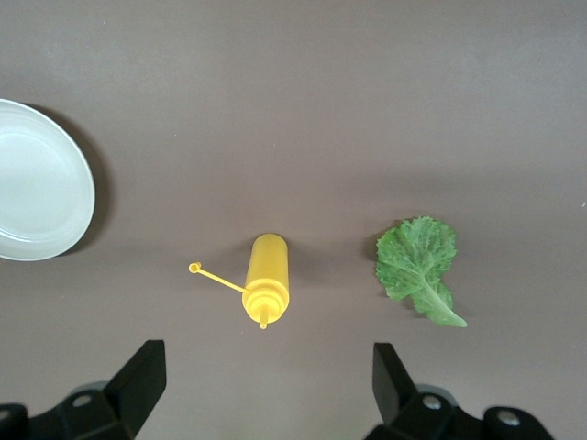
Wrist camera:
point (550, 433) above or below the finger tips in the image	below
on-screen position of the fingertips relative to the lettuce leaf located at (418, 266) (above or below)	below
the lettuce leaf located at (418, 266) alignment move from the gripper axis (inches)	right: 7.0 and down: 1.4
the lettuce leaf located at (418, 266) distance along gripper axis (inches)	12.0
